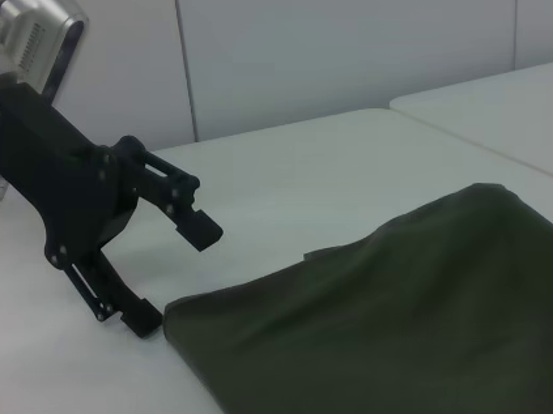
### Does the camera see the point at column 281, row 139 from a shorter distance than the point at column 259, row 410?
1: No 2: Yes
1

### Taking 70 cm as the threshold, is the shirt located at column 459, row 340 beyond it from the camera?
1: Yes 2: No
2

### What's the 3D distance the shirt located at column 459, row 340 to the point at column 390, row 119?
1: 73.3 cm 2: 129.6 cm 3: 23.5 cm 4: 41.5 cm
4

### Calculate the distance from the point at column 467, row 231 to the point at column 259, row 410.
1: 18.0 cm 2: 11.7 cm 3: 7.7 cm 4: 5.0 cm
1

